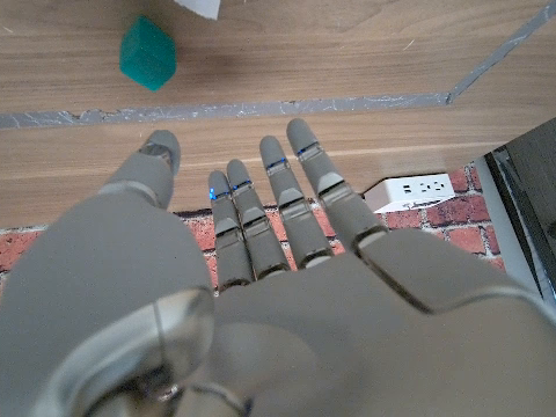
depth from camera for point (431,61)
No need to be exact.
about 248mm

depth from camera for point (370,180)
No need to be exact.
about 500mm

depth from camera for the teal cube @ (148,53)
No need to be exact.
about 144mm

depth from camera for point (444,96)
No need to be exact.
about 302mm

depth from camera for point (41,127)
No need to be exact.
about 205mm

